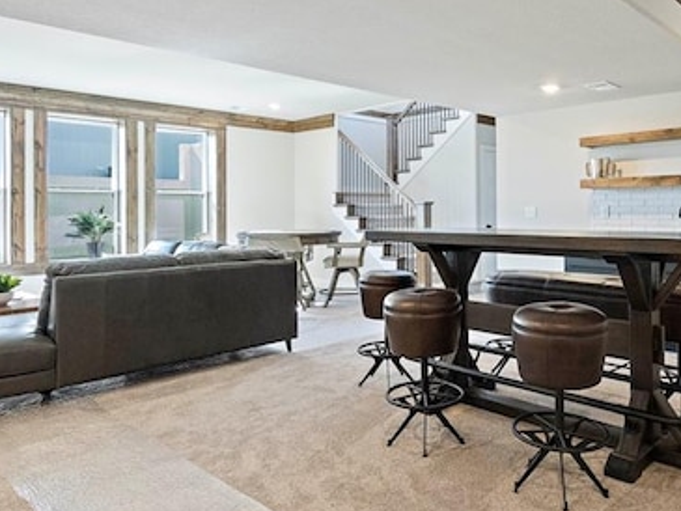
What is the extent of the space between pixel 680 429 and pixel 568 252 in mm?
986

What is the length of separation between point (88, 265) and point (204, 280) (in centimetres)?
77

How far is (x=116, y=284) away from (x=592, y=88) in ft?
13.8

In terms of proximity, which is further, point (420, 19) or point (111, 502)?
point (420, 19)

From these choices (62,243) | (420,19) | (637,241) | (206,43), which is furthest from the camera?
(62,243)

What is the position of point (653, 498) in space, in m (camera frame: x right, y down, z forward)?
(1.28, 0.99, 2.29)

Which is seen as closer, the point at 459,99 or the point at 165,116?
the point at 459,99

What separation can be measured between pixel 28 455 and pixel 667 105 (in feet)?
17.9

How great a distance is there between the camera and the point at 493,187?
8.79 metres

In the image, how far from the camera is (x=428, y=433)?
123 inches

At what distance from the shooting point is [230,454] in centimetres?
304

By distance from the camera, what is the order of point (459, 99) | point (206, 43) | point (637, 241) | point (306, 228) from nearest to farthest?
point (637, 241) → point (206, 43) → point (459, 99) → point (306, 228)

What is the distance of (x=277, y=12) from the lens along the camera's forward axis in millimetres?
3348

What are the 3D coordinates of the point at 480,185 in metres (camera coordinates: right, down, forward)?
(2.10, -1.05, 8.31)

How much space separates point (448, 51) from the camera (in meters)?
4.00

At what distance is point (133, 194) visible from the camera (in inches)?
326

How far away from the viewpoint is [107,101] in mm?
7871

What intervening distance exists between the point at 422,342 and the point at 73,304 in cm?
230

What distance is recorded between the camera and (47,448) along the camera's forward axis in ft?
10.7

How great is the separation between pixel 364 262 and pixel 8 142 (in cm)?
458

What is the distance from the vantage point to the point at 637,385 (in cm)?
261

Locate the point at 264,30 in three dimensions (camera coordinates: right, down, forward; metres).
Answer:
(-0.48, -1.45, 3.71)

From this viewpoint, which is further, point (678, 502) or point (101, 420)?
point (101, 420)
